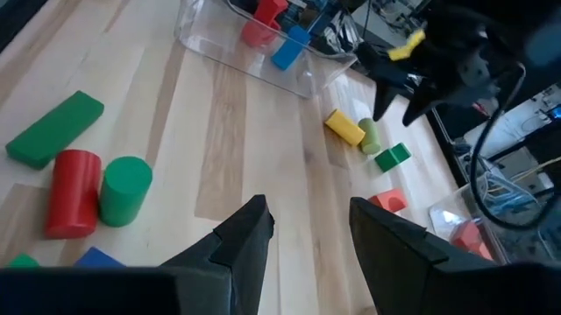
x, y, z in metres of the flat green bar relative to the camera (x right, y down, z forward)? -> -0.182, -0.024, 0.223
